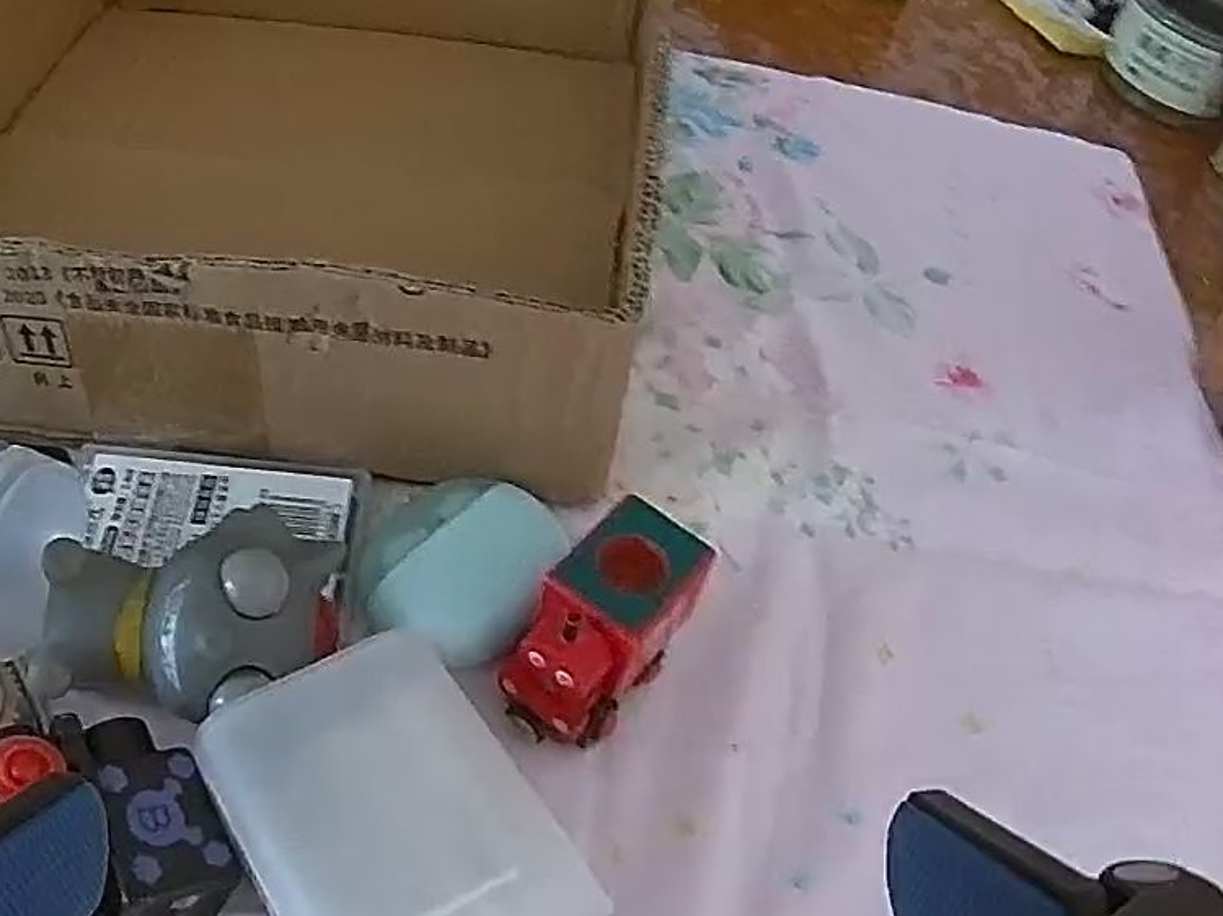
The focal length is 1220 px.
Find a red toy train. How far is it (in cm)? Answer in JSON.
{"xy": [607, 631], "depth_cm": 27.9}
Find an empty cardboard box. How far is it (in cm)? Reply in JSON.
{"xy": [214, 357], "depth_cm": 31.7}
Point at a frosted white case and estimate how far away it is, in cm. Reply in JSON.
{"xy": [405, 853], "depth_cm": 25.2}
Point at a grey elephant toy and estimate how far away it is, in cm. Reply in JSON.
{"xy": [201, 618], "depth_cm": 27.2}
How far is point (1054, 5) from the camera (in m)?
0.59
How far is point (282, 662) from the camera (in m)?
0.28
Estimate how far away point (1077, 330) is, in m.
0.43
